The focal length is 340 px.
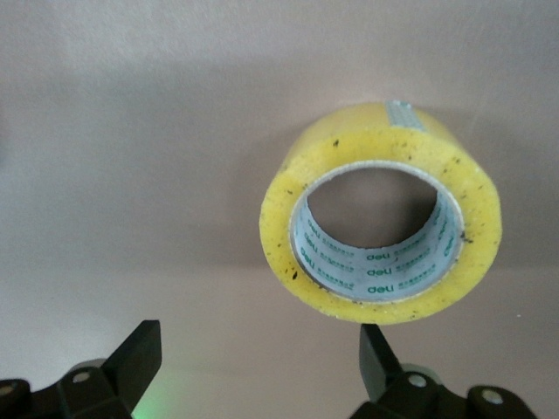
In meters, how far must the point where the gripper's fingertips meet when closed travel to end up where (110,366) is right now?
0.068

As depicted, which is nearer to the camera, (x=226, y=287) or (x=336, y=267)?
(x=336, y=267)

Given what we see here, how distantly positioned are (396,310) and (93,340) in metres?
0.300

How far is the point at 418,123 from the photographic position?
5.72 inches

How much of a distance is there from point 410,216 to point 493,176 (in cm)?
4.8

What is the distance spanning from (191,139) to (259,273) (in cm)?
10.6

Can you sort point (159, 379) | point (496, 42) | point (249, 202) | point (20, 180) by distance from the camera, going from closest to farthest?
point (496, 42) → point (249, 202) → point (20, 180) → point (159, 379)

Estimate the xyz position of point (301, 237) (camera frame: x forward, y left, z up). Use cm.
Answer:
(18.9, -1.1, -1.4)

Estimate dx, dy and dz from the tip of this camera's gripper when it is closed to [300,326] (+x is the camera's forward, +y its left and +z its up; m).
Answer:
(0.102, -0.024, -0.027)

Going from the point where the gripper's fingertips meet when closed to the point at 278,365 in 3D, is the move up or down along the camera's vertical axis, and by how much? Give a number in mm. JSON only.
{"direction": "down", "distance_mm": 71}

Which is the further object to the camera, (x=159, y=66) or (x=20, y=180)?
(x=20, y=180)

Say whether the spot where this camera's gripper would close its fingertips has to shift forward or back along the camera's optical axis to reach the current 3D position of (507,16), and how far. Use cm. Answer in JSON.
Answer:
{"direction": "back", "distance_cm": 1.9}

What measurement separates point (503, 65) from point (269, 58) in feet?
0.362

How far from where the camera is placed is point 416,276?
184 millimetres

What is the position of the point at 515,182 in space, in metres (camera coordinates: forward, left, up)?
(0.179, -0.125, 0.017)

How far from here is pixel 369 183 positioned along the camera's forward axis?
0.198 m

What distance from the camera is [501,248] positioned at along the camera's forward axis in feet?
0.657

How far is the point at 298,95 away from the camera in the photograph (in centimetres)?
18.0

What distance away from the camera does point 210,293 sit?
0.268 m

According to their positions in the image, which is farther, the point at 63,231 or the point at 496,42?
the point at 63,231

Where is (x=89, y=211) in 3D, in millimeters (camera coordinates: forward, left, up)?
(250, 143, 1)

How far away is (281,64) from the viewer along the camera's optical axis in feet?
0.570

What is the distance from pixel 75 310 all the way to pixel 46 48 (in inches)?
9.00

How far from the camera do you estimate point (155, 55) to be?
18.4 centimetres

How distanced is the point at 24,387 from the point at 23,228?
215 millimetres

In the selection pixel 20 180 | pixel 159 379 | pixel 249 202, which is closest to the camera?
pixel 249 202

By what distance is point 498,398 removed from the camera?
0.093 meters
